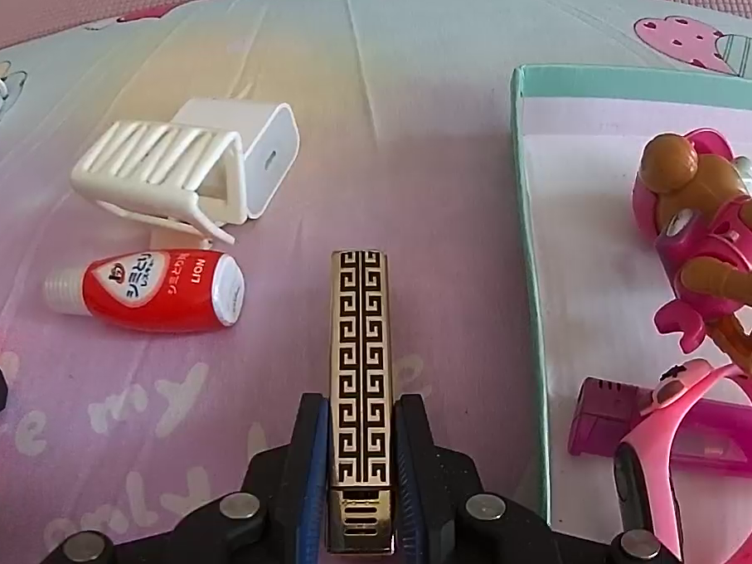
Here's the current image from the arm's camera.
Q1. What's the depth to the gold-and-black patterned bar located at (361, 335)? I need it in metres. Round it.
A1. 0.13 metres

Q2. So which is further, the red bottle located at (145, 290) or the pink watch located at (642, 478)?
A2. the red bottle

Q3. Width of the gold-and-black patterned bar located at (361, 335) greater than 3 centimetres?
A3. no

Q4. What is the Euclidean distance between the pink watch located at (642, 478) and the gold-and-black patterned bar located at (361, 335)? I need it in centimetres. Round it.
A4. 7 centimetres

